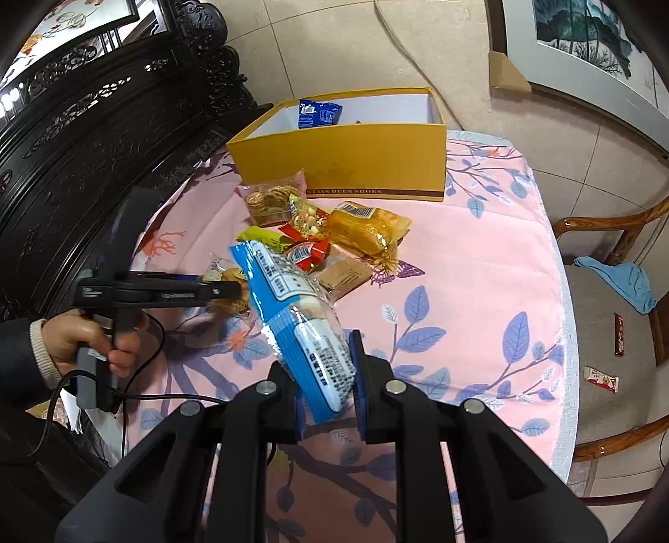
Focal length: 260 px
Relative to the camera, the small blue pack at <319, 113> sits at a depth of 455 millimetres.
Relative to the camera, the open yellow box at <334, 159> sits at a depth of 328 millimetres.
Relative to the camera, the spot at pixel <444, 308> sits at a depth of 243 millimetres.
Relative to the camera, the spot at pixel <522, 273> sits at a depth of 240 millimetres.
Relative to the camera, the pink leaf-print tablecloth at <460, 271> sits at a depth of 264 millimetres.
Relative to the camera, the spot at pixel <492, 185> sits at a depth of 339 millimetres.
